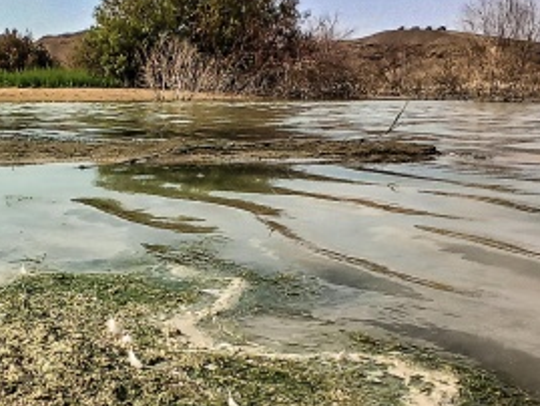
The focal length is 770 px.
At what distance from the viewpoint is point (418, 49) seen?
67.2m

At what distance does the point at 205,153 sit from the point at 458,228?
4009 millimetres

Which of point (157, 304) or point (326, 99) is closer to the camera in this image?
point (157, 304)

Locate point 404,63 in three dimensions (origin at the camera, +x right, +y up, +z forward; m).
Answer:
(9.16, 9.85, 57.09)

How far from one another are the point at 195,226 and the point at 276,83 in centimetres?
3208

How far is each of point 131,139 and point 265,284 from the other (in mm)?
6900

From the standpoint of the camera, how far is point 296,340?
97.6 inches

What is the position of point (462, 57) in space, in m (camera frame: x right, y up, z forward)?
(11.67, 9.05, 50.92)

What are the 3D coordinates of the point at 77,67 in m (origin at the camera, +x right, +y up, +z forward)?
(-10.24, 7.15, 39.59)

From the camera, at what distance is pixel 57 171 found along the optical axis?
20.9 feet

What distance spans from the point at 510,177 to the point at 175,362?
17.4 ft

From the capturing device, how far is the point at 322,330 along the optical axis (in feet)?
8.54

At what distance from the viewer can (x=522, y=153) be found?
9308 millimetres

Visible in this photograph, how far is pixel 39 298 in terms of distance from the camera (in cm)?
268

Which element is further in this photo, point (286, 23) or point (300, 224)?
point (286, 23)

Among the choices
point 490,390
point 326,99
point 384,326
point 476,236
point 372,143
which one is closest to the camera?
point 490,390

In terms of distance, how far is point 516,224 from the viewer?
4731 mm

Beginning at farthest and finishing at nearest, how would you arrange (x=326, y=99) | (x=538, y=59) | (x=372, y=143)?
1. (x=538, y=59)
2. (x=326, y=99)
3. (x=372, y=143)

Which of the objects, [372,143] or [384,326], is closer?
[384,326]

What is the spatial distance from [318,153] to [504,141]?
3.93 meters

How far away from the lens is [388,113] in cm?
1963

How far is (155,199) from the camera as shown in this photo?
5.12 m

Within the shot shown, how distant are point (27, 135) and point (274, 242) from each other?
7.15 meters
